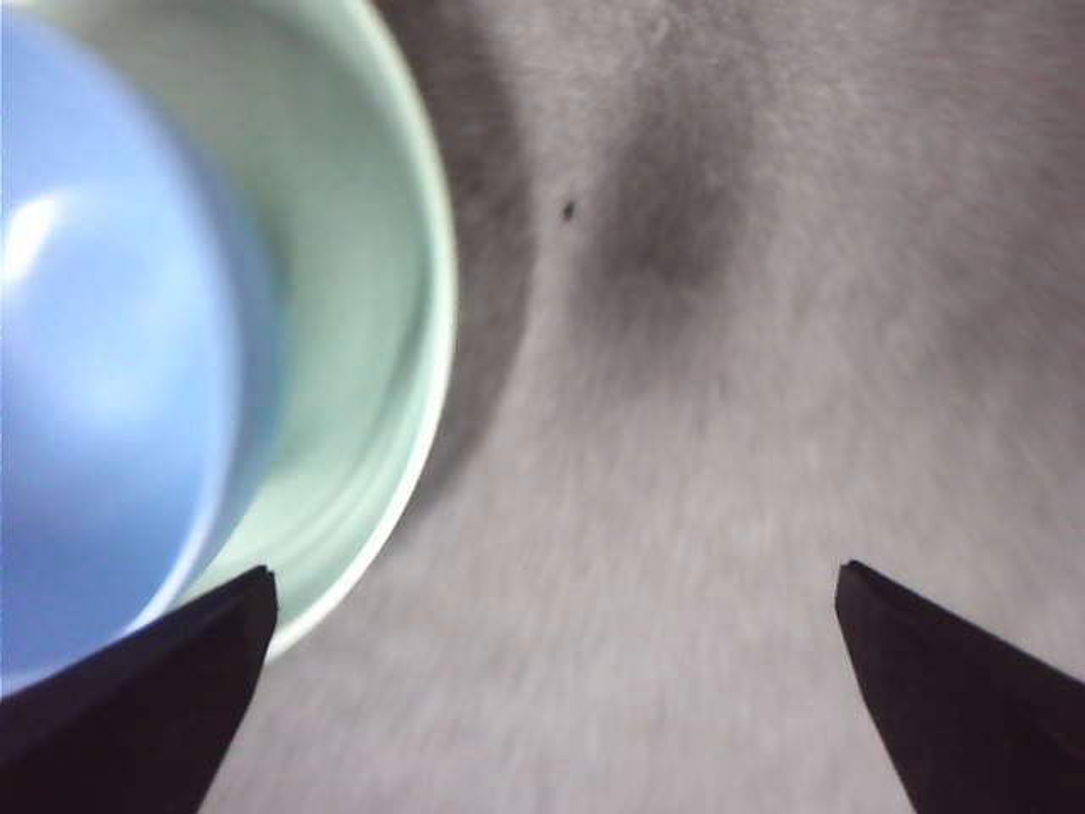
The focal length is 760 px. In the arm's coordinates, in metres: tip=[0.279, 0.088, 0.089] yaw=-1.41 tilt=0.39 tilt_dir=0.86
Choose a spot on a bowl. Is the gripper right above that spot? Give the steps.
Bowl: at (100, 340)
Going straight down, the gripper lands at: (629, 504)
Error right in the image: about -0.143 m
Error up in the image: about 0.039 m
Image right, in the arm's axes = (cos(yaw), sin(yaw)) = (cos(-1.41), sin(-1.41)) = (0.160, -0.987)
Image up, in the arm's axes = (-sin(yaw), cos(yaw)) = (0.987, 0.160)
Move = error right * image right + error up * image up = -0.143 * (0.160, -0.987) + 0.039 * (0.987, 0.160) = (0.016, 0.147) m
New position = tip + move = (0.279, 0.088) + (0.016, 0.147) = (0.295, 0.235) m
Distance to move = sqrt(0.016^2 + 0.147^2) = 0.148 m
Lined up (within 0.02 m)? 0.148 >= 0.02, so no
